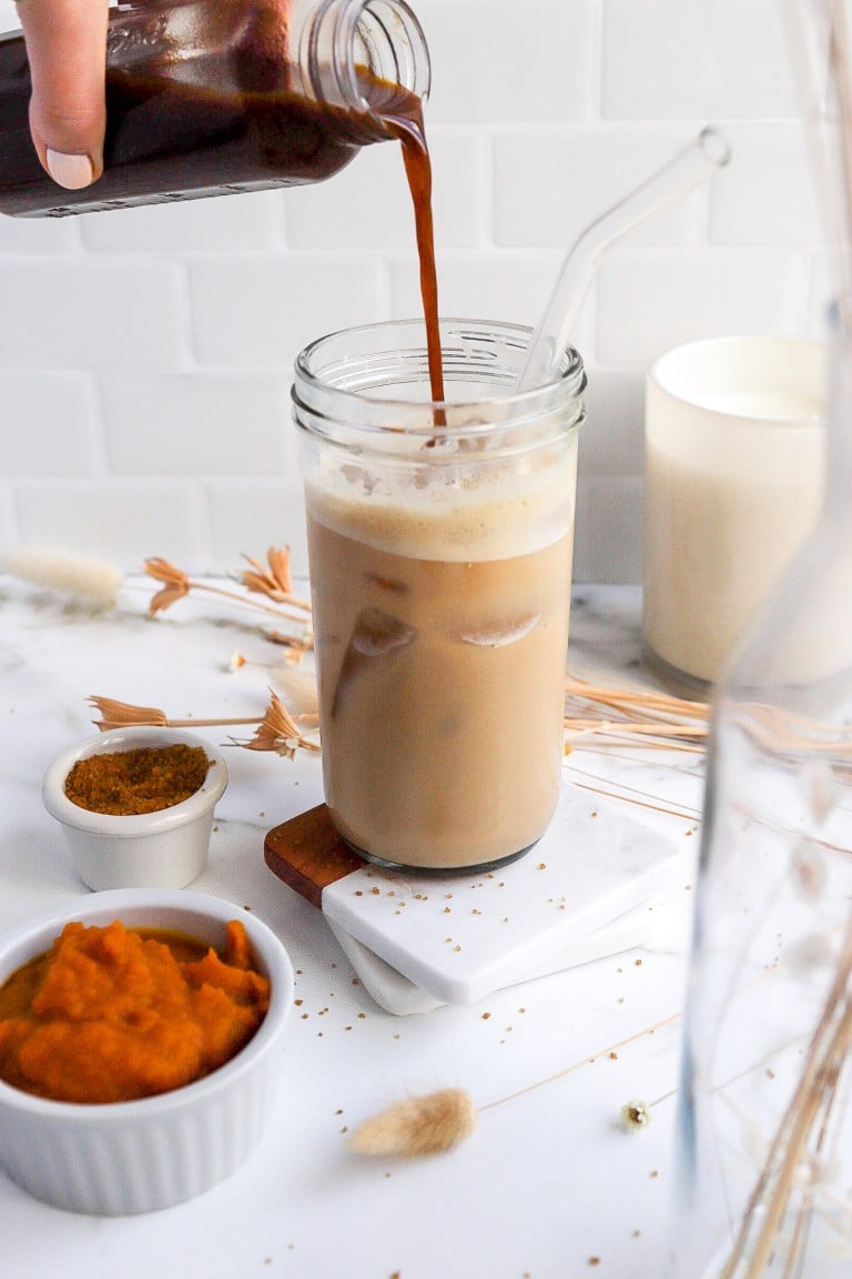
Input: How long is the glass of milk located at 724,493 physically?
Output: about 12.6 centimetres
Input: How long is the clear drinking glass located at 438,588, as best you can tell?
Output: about 15.0 centimetres
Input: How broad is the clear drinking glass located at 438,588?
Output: about 7.1 centimetres
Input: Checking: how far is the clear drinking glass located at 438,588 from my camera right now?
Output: about 53.6 centimetres
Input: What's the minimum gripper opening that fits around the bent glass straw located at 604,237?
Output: about 0.7 centimetres
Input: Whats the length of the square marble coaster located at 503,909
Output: about 9.8 centimetres
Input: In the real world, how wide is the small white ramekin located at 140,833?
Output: about 5.0 centimetres
